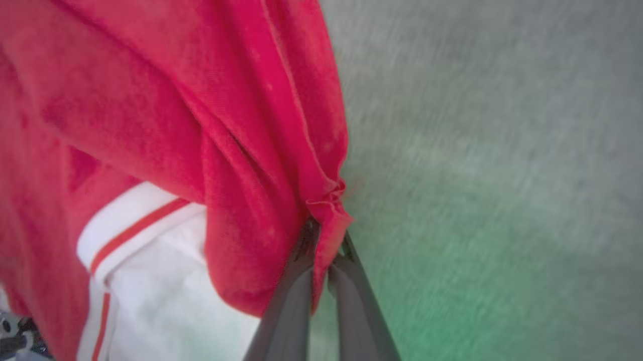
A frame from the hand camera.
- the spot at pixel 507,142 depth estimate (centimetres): 8
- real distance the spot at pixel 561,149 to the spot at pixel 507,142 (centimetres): 2
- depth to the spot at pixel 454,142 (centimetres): 8
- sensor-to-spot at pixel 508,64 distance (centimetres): 8
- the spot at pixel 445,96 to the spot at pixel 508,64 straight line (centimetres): 2
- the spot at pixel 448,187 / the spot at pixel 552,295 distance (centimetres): 5
